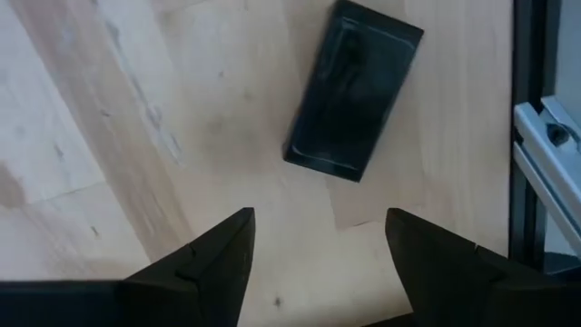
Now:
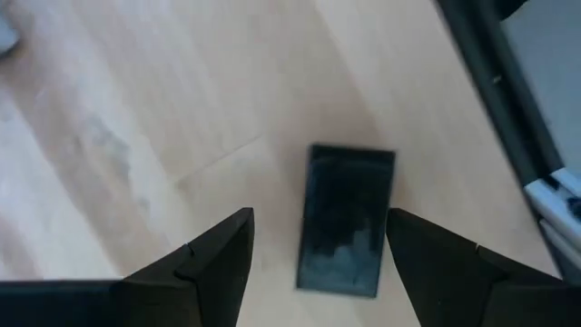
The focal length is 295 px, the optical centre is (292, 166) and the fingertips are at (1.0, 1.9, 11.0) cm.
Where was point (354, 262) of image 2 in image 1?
[347, 146]
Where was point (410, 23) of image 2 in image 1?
out of view
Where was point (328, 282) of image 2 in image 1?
[315, 161]
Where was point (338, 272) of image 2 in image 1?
[327, 153]
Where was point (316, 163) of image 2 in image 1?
[337, 22]
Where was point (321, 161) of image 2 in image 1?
[343, 24]
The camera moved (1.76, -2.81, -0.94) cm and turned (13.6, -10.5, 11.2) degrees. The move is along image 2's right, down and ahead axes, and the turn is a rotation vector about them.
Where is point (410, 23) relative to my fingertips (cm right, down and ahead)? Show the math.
Same point in image 1: out of view, so can't triangulate
Estimated depth ≈ 11.9 cm
Right of the camera = (x − centre x) × depth ÷ focal length = (410 − 292) × 11.9 ÷ 295 = 4.8 cm
Down from the camera = (y − centre y) × depth ÷ focal length = (23 − 166) × 11.9 ÷ 295 = -5.8 cm
From the fingertips = (right, down, depth) − fingertips = (4.8, -5.8, 11.9) − (1.0, 1.9, 11.0) = (3.8, -7.7, 0.9) cm
Would closing now pinch that exact spot? no
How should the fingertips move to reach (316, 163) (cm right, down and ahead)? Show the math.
Same point in image 1: (337, 22)
Lens distortion: small
Corrected for the turn = (337, 22) rotated by (-13.6, 10.5, -11.2) degrees = (367, 87)
Parallax in y = 87 − 163 = -76 px
Pixels from centre = 87 − 166 = -79 px
Depth = (focal length × move down − pixels from centre × move ahead) ÷ parallax = (295 × (-2.81) − (-79) × (-0.94)) ÷ (-76) = (-828.95 − 74.26) ÷ (-76) = -903.21 ÷ (-76) = 11.9 cm
Right of the camera = (x − centre x) × depth ÷ focal length = (316 − 292) × 11.9 ÷ 295 = 1.0 cm
Down from the camera = (y − centre y) × depth ÷ focal length = (163 − 166) × 11.9 ÷ 295 = -0.1 cm
From the fingertips = (right, down, depth) − fingertips = (1.0, -0.1, 11.9) − (1.0, 1.9, 11.0) = (0.0, -2.0, 0.9) cm
Would closing now pinch that exact spot? no
